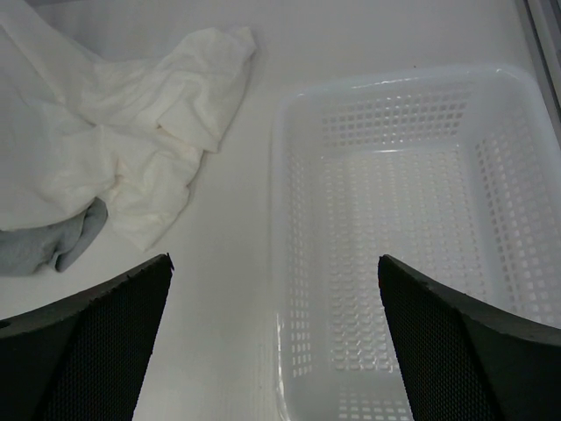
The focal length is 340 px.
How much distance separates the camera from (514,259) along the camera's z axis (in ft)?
1.149

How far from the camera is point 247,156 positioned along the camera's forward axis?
0.483 m

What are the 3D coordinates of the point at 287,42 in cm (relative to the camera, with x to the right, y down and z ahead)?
(1.0, -26.8, 53.5)

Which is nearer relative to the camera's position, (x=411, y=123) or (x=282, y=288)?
(x=282, y=288)

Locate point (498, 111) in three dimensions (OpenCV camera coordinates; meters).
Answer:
(0.235, -0.110, 0.366)

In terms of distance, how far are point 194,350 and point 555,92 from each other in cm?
54.4

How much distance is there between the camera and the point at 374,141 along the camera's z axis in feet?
1.428

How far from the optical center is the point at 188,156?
1.552ft

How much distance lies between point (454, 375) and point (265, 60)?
0.530 m

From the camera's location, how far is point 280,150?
36.1cm

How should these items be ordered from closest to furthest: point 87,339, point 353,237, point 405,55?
point 87,339, point 353,237, point 405,55

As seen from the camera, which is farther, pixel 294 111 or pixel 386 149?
pixel 386 149

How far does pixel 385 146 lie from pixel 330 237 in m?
0.136

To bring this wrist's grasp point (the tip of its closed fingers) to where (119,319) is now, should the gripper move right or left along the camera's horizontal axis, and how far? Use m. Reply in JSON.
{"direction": "left", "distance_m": 0.044}

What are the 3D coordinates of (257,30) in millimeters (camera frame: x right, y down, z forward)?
(-38, -297, 554)

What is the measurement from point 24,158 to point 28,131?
2.05 inches

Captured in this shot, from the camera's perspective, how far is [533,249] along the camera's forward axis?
325mm

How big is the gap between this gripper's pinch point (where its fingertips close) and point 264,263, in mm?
286

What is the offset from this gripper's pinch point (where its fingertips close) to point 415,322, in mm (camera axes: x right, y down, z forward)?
(47, 15, -40)

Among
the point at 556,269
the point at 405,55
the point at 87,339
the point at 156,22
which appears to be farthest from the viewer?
the point at 156,22

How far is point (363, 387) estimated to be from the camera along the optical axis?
367mm

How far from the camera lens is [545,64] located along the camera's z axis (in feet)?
1.427

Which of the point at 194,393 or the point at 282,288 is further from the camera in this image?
the point at 194,393

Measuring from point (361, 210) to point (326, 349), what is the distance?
0.169 metres

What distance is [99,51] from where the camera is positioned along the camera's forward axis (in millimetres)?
601

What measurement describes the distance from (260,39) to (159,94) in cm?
18.7

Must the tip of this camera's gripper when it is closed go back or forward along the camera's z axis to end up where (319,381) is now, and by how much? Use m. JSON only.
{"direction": "forward", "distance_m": 0.214}
